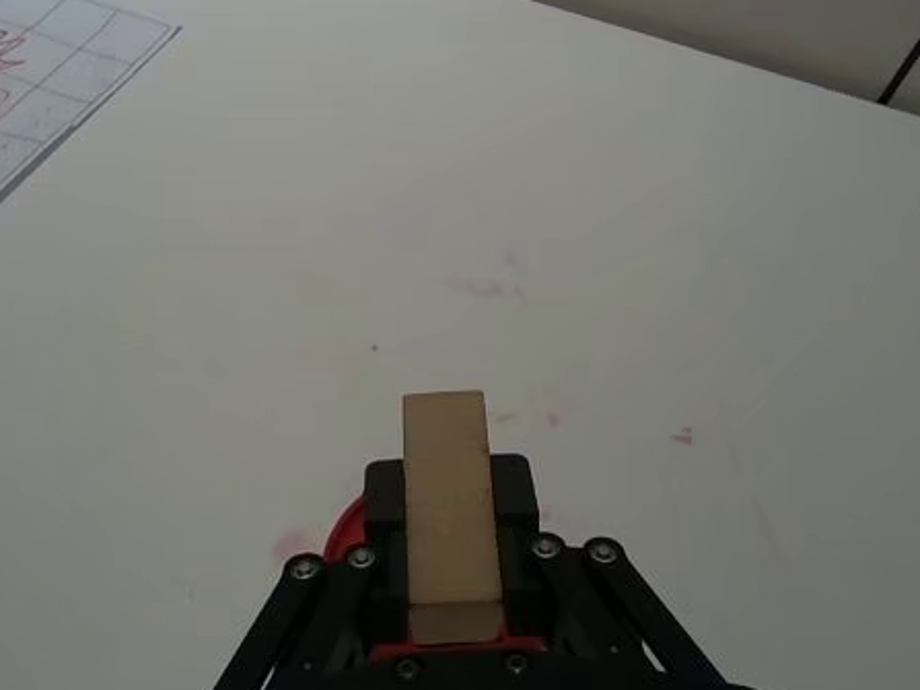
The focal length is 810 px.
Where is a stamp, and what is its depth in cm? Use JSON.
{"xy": [447, 509], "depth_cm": 15.3}
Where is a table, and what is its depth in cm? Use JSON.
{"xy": [634, 254], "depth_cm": 30.9}
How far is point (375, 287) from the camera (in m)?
0.284
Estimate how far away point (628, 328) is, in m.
0.289
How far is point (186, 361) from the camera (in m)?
0.258
